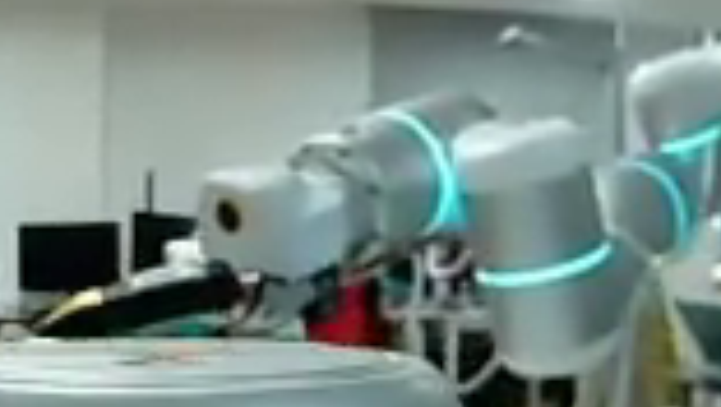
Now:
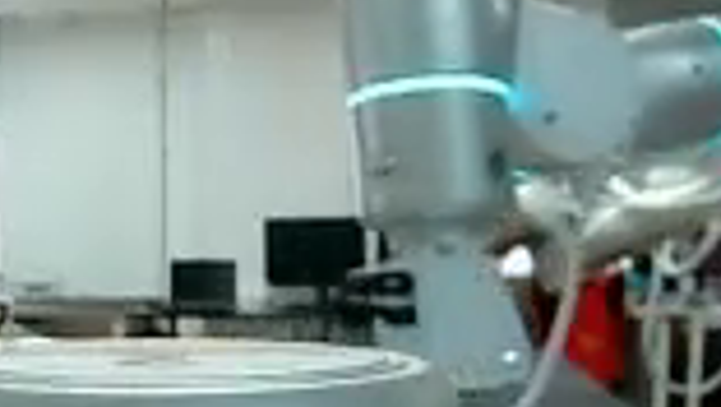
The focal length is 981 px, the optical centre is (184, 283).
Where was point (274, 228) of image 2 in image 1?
[28, 234]
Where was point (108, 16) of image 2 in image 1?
out of view
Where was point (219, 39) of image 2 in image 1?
out of view
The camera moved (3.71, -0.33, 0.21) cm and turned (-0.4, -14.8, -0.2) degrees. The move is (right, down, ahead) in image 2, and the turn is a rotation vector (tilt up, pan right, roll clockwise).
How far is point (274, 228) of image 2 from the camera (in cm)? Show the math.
In image 1: (28, 234)
Lens distortion: small
With the camera's turn undone = (28, 234) rotated by (0.4, 14.8, 0.2) degrees = (283, 227)
Disparity in x = 283 - 274 = 9 px, too small to triangulate
Depth ≈ 479.7 cm
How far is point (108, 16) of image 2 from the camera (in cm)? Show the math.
In image 1: out of view, so can't triangulate
Depth ≈ 513.9 cm
